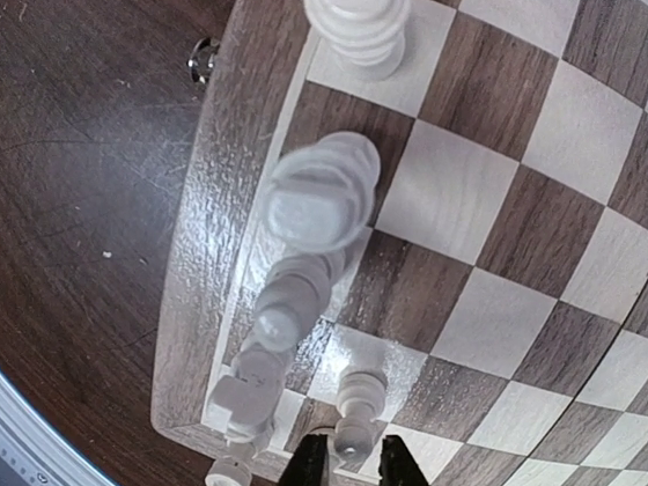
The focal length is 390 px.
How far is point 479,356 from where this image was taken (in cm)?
11.0

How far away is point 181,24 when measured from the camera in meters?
0.116

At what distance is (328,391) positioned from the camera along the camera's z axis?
0.121m

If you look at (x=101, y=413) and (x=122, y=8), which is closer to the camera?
(x=122, y=8)

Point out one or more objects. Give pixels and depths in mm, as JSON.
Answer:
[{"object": "cream pawn", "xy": [358, 422], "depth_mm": 96}, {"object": "board", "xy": [512, 200], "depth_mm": 95}]

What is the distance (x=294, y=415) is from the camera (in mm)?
127

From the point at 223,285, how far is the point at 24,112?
127mm

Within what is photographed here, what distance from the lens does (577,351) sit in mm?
104

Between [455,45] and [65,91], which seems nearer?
[455,45]

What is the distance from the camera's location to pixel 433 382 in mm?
115

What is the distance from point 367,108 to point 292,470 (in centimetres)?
8.6

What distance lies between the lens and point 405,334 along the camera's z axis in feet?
0.364

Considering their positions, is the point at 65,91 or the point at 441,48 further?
the point at 65,91

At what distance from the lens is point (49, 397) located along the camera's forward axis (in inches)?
7.42

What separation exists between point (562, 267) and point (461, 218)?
35 millimetres

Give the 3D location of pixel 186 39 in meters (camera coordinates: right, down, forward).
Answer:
(-0.048, -0.069, 0.117)

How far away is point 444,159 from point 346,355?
2.52 inches

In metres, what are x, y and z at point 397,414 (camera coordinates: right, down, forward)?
(0.024, 0.057, 0.121)
